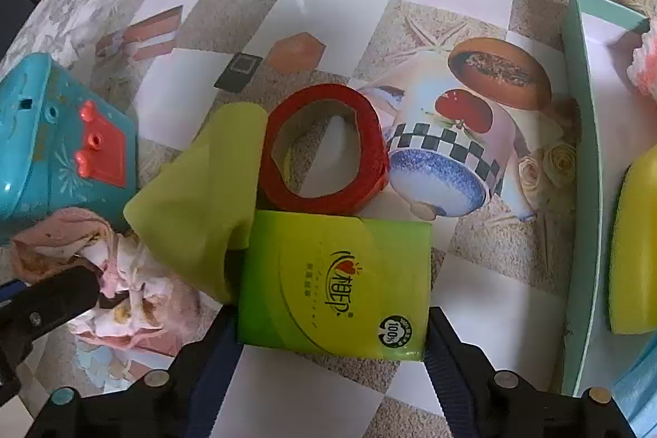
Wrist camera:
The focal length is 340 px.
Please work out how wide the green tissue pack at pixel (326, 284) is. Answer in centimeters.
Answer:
6.2
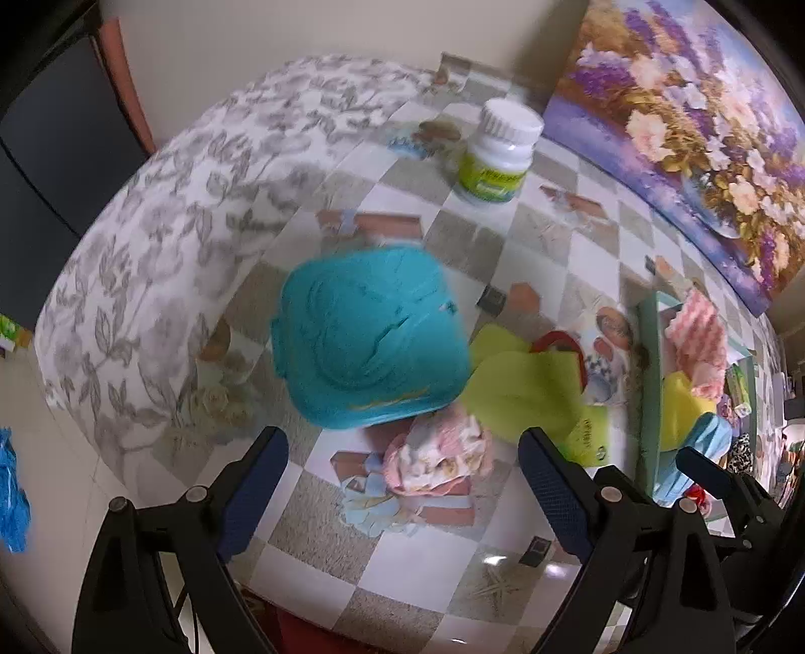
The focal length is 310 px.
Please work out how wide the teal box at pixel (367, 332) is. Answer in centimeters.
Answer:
8.6
